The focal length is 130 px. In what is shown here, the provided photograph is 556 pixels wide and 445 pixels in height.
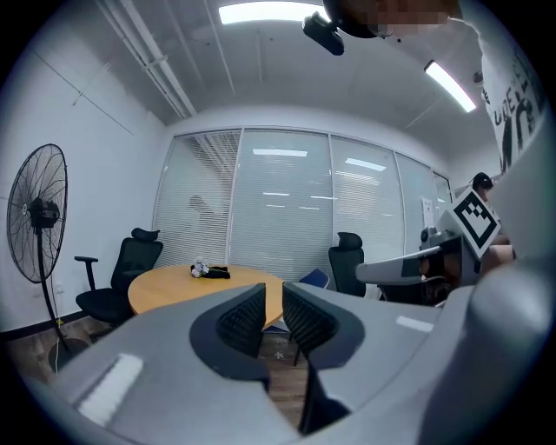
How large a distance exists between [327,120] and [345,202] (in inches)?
49.74

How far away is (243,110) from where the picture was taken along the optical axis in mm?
1559

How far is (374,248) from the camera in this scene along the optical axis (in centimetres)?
131.3

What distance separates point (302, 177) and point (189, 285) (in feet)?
4.669

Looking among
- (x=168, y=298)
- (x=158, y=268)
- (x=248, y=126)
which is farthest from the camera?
(x=248, y=126)

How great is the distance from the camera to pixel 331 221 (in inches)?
53.33

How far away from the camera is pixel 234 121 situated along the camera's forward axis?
152.7cm

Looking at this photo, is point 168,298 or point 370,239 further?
point 370,239

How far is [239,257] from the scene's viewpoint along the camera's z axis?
1303mm

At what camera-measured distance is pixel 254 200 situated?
54.57 inches

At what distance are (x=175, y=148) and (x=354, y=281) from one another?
2.772m

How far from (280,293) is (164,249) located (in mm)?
1492

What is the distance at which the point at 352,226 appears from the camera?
1.348 metres

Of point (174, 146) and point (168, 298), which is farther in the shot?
point (174, 146)

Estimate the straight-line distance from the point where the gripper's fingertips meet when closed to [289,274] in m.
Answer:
1.285

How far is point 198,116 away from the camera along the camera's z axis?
5.055 ft

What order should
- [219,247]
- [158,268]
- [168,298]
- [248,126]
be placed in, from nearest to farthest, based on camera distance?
[168,298], [158,268], [219,247], [248,126]

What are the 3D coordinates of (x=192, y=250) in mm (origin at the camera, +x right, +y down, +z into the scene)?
(-911, 356, 1302)

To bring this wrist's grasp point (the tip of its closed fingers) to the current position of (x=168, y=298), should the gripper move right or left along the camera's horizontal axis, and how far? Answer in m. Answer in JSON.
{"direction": "left", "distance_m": 0.488}

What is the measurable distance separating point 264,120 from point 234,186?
1.041m

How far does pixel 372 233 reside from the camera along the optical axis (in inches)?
52.67

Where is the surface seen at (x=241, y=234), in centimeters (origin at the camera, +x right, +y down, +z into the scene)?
(-34.4, 16.0, 133.6)

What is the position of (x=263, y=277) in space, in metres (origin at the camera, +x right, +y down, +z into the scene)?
(-0.083, 0.475, 0.999)

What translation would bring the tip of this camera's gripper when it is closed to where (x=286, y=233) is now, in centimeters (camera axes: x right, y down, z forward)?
(11.9, 9.5, 122.7)

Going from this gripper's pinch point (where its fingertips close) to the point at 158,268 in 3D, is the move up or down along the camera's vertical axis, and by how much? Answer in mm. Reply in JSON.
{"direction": "down", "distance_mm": 328}

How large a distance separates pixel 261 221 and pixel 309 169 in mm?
809

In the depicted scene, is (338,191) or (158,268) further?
(338,191)
